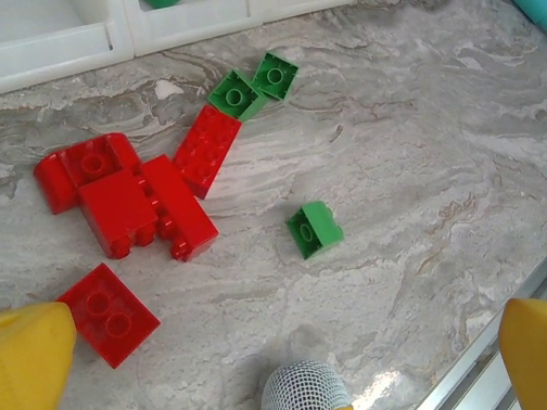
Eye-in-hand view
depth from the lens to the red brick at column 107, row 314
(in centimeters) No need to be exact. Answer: approximately 23 centimeters
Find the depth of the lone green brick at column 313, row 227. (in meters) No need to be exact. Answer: approximately 0.29 meters
